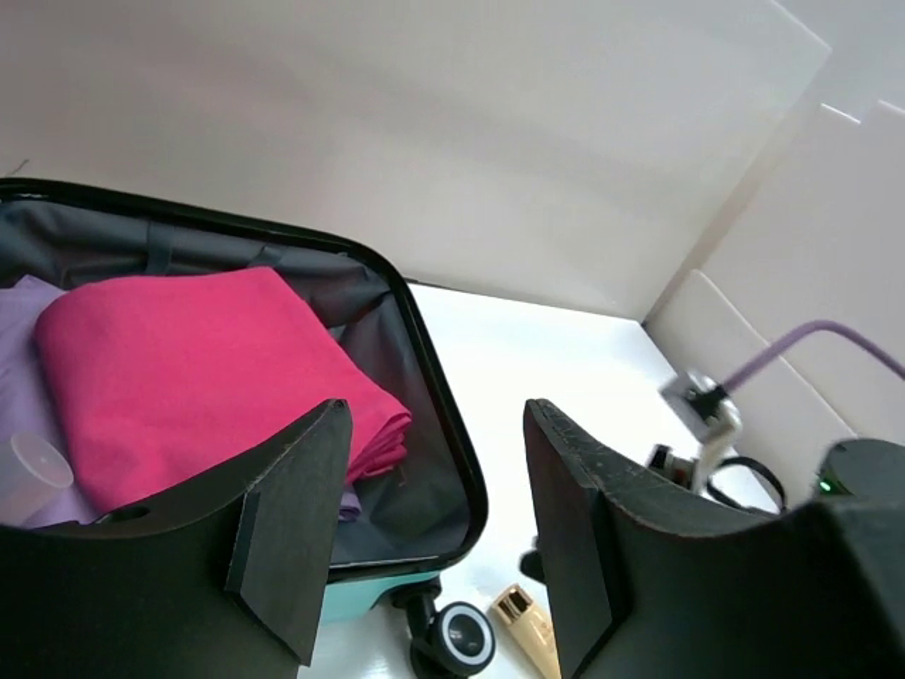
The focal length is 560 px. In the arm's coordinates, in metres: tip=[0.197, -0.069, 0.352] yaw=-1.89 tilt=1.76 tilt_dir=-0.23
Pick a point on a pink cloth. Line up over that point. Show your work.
Pink cloth: pixel (198, 368)
Where the gripper would land: below the picture
Gap right in the picture ≈ -0.115 m
Gap up in the picture ≈ 0.247 m
Picture right, in the arm's axes = (cos(yaw), sin(yaw)) = (cos(-1.89), sin(-1.89)) = (-0.314, -0.949)
Picture up, in the arm's axes = (-sin(yaw), cos(yaw)) = (0.949, -0.314)
Move = gap right × picture right + gap up × picture up = -0.115 × (-0.314, -0.949) + 0.247 × (0.949, -0.314) = (0.271, 0.032) m
Target = tip + move = (0.197, -0.069) + (0.271, 0.032) = (0.468, -0.037) m
Length of the move = √(0.271² + 0.032²) = 0.273 m
Lined up already (within 0.02 m)? 0.273 ≥ 0.02, so no
